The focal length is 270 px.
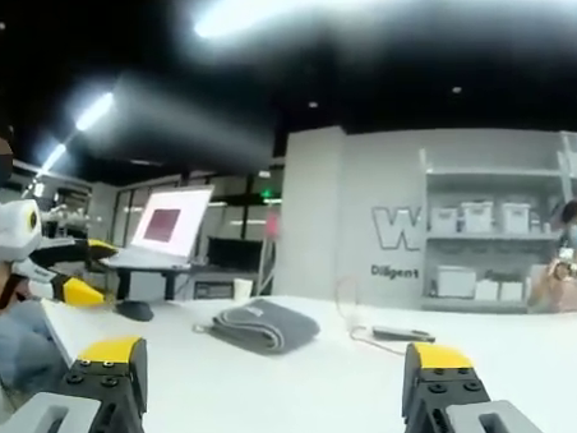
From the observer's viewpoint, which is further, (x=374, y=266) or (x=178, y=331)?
(x=374, y=266)

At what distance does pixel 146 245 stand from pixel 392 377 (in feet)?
2.594

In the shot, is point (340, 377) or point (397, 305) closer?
point (340, 377)

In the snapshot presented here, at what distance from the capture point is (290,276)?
9.846 ft

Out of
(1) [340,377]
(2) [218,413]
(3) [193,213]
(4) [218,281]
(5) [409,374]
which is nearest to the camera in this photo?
(5) [409,374]

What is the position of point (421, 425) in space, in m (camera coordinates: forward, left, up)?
(0.050, -0.037, -0.056)

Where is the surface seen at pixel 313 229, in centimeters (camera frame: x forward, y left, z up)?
(300.4, -27.8, -14.2)

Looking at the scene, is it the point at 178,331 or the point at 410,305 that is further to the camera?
the point at 410,305

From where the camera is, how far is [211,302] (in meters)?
0.904

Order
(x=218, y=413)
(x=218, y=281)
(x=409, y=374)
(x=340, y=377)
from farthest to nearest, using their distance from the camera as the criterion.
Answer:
1. (x=218, y=281)
2. (x=340, y=377)
3. (x=218, y=413)
4. (x=409, y=374)

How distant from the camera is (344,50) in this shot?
2063mm

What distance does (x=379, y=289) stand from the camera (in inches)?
108.36

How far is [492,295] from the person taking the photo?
5.956ft

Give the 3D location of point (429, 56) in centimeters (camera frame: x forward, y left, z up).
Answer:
(189.1, -130.2, 143.2)

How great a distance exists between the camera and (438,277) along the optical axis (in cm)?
217.5

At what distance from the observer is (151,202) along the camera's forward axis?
896 mm

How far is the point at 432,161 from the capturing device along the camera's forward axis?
8.917ft

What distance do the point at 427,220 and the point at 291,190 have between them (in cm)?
162.6

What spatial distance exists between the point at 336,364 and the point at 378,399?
142mm

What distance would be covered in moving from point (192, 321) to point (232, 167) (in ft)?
1.448

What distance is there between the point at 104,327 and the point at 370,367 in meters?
0.497

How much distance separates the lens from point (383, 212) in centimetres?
288.0

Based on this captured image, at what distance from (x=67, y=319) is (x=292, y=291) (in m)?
2.721
